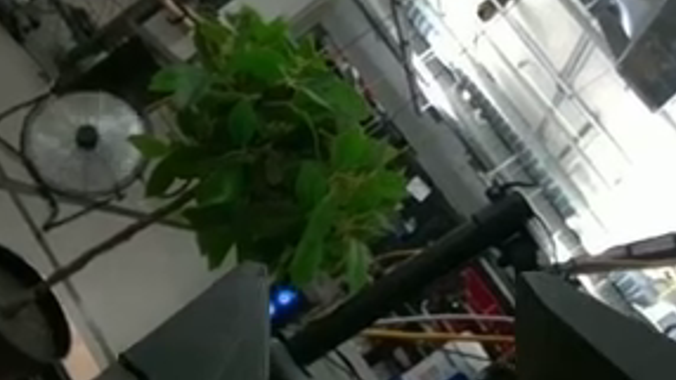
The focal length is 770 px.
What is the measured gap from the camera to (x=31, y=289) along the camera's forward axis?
0.647m

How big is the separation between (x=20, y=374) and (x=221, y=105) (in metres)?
0.272

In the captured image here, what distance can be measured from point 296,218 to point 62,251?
2647 mm

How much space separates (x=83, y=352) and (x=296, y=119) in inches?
18.55

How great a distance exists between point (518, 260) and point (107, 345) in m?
2.086

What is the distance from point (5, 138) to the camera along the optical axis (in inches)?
124.10

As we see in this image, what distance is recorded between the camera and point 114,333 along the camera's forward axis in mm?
2913

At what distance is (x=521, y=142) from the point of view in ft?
16.683

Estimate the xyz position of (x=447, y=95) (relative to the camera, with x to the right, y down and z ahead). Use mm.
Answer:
(740, -639, 5161)

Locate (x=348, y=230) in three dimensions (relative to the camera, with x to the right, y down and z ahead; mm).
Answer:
(8, 29, 552)

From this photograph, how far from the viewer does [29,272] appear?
2.189 feet

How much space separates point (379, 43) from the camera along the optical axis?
511.2cm

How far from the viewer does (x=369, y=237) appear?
0.569 metres

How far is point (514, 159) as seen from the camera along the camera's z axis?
5.120m

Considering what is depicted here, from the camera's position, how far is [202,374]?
73mm

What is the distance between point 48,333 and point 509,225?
658 millimetres

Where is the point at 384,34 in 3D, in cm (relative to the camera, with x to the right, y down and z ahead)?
(30.8, -104.5, 510.9)
